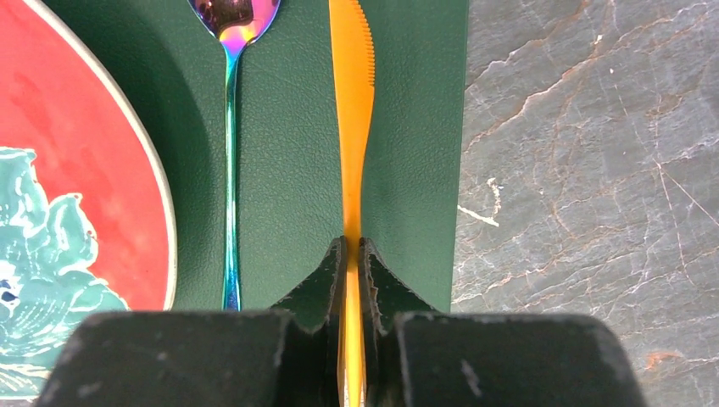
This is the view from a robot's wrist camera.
Q: Find the iridescent spoon and give the pixel. It may not be in the frame, in which case answer "n/a".
A: column 231, row 170
Q: At which pixel can you see an orange knife, and how far away, in cm? It may not be in the frame, in which case answer "n/a".
A: column 354, row 127, 13.1 centimeters
Q: Which of the surface at column 712, row 281 and the surface at column 103, row 83 is the camera farther from?
A: the surface at column 712, row 281
